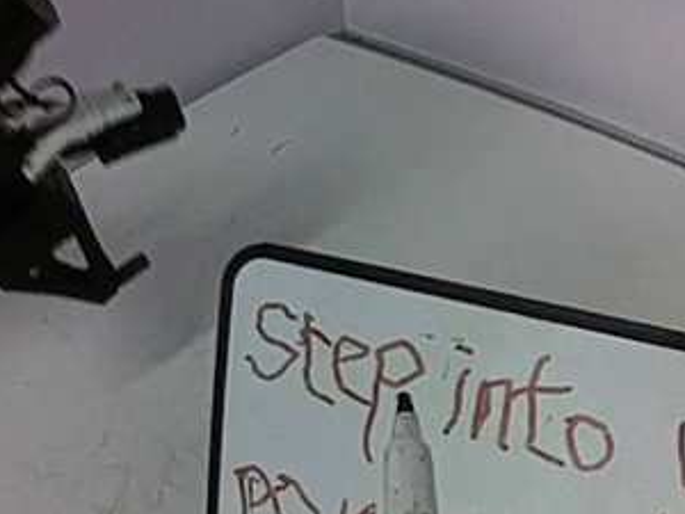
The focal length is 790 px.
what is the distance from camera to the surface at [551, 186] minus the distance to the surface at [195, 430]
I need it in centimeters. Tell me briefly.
14.0cm, approximately.
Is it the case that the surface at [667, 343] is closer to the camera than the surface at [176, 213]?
yes
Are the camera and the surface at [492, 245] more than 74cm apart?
no
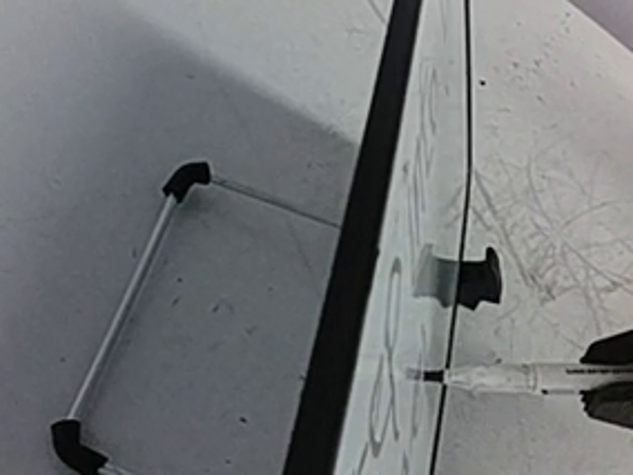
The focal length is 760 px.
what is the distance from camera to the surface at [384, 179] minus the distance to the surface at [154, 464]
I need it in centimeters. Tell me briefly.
-16.5cm, approximately.
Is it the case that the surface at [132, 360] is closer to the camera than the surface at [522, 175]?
yes
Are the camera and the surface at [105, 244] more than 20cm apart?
yes
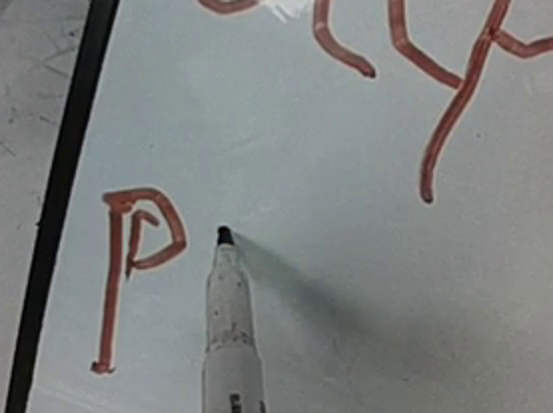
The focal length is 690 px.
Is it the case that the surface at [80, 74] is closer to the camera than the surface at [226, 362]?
no
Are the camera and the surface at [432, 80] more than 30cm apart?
no
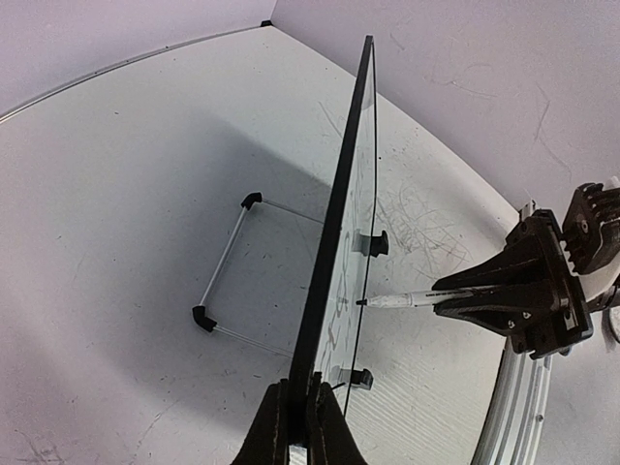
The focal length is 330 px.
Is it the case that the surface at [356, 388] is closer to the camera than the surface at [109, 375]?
no
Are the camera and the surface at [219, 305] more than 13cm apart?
yes
